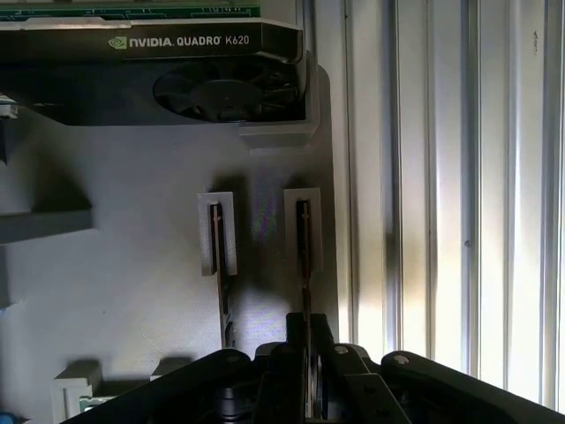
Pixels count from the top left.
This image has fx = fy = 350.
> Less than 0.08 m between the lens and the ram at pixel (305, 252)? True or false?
false
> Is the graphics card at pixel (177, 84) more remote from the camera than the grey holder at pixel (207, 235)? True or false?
false
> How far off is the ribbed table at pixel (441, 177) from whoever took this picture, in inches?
6.7
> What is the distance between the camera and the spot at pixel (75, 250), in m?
0.167
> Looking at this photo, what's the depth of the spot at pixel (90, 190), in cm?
16.5
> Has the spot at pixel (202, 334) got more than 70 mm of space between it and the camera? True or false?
true
